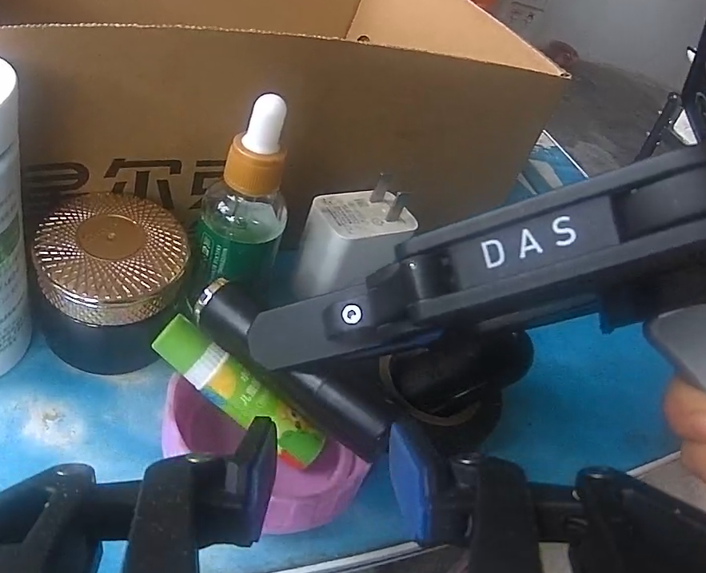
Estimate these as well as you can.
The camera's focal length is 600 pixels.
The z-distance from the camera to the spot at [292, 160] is 26 cm.
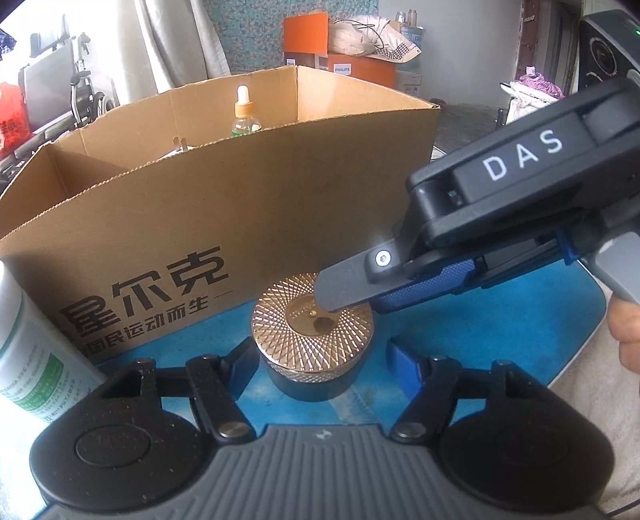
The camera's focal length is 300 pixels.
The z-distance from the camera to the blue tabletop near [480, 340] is 19 cm.
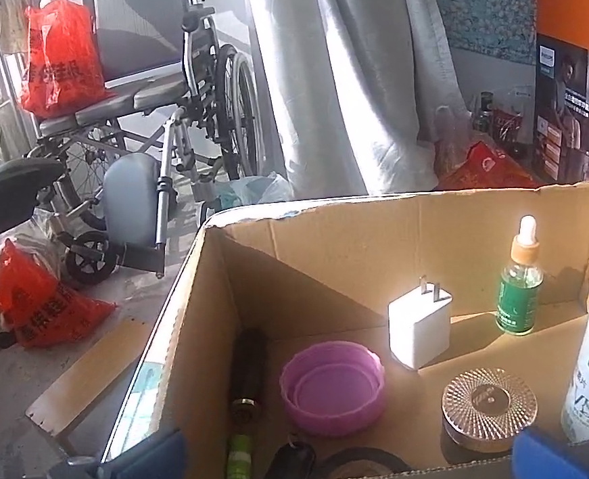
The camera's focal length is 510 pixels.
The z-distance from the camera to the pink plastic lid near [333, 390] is 36 cm.
